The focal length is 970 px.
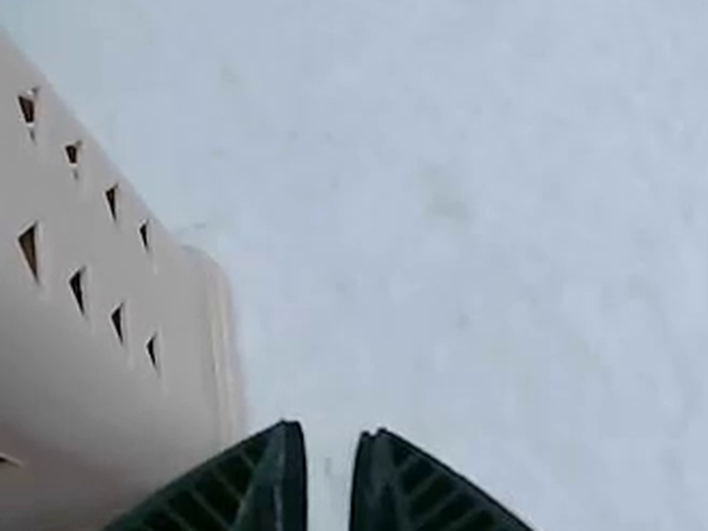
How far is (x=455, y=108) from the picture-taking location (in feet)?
0.903

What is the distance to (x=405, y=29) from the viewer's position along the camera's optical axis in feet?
0.960

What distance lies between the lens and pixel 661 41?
268 millimetres

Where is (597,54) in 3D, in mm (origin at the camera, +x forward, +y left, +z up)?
(271, -67, 58)

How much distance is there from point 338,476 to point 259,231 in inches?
2.98

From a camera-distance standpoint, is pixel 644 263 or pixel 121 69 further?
pixel 121 69

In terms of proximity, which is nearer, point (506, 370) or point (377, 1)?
point (506, 370)

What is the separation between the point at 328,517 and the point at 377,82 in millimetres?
127

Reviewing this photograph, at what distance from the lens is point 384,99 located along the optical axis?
283 mm

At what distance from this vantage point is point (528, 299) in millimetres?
243

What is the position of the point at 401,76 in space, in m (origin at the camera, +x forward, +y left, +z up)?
(0.285, -0.014, 0.054)

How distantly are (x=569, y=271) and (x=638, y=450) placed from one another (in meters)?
0.049

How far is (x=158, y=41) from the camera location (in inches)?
12.48

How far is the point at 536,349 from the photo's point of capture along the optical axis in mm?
236

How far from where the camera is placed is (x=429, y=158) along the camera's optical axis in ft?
0.886

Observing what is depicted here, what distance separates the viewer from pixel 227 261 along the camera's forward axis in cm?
27.2

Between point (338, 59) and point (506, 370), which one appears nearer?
point (506, 370)

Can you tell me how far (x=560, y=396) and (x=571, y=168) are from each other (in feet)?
0.208

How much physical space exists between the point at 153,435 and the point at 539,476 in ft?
0.292

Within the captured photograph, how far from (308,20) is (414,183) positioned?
2.80 inches

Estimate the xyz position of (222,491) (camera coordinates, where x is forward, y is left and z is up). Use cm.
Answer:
(12.1, 1.7, -2.8)
